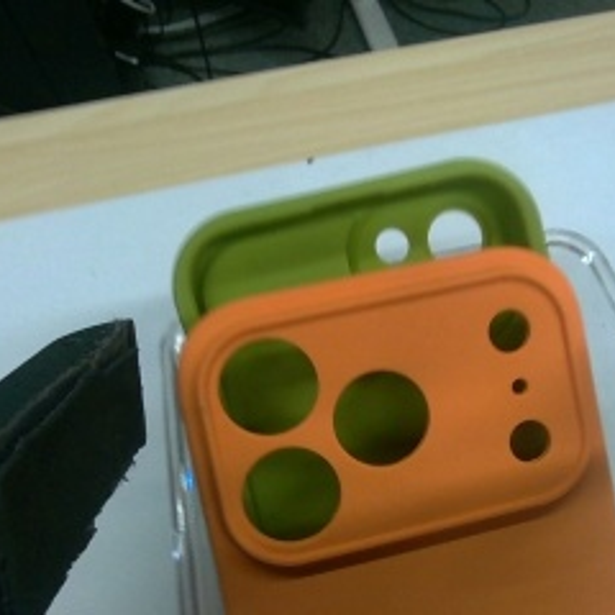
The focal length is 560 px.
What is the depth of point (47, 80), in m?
1.06
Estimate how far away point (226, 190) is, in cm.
24.3
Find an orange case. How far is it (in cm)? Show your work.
Position in the image: (465, 524)
Endpoints: (200, 497), (598, 423)
Size in pixels = sqrt((598 - 200)**2 + (497 - 423)**2) = 405 px
Actual size ~ 7.3 cm
Depth = focal length * actual size / size in pixels = 560 * 7.3 / 405 = 10.1 cm
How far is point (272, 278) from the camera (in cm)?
11.8
